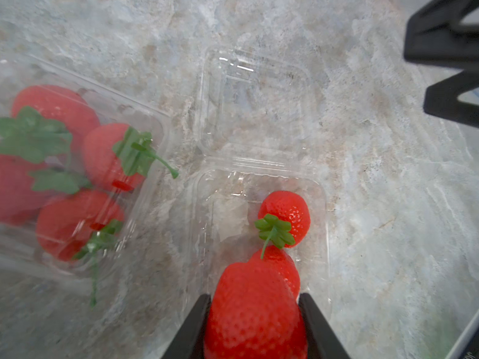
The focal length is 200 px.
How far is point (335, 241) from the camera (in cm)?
18.8
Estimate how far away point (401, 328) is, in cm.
19.0
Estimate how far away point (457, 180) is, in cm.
25.1
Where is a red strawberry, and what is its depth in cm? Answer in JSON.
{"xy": [256, 330], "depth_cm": 7.1}
